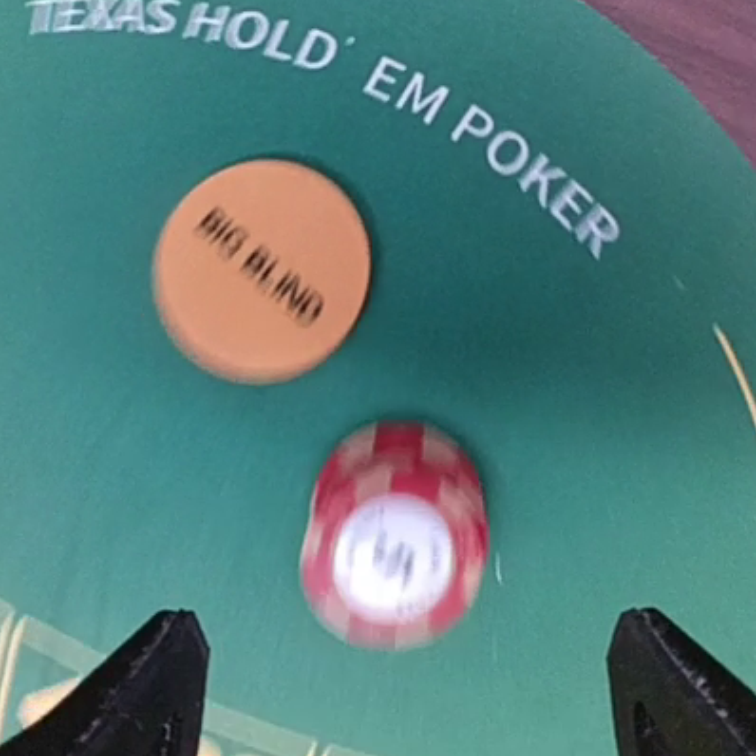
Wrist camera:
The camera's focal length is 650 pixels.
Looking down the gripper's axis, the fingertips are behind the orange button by 0.075 meters.
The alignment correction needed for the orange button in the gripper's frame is 0.032 meters to the left and 0.040 meters up.
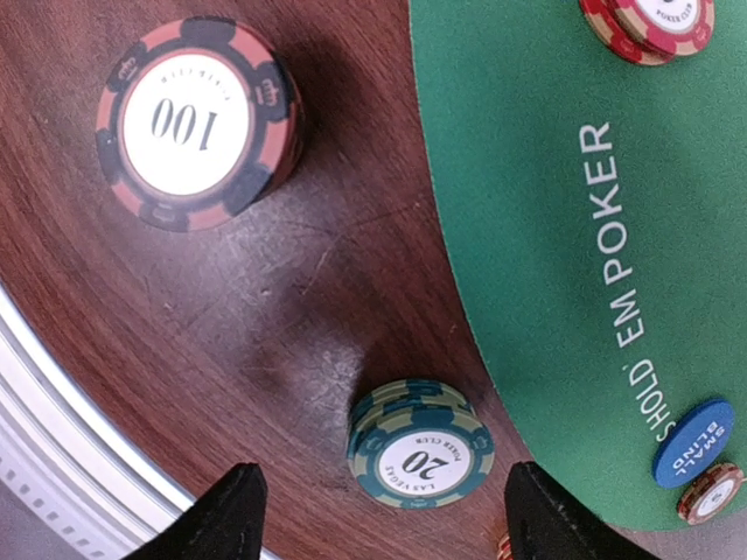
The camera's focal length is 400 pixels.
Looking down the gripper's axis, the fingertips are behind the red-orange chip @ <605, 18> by 0.037 meters.
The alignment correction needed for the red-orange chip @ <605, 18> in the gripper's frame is 0.058 meters to the right and 0.119 meters up.
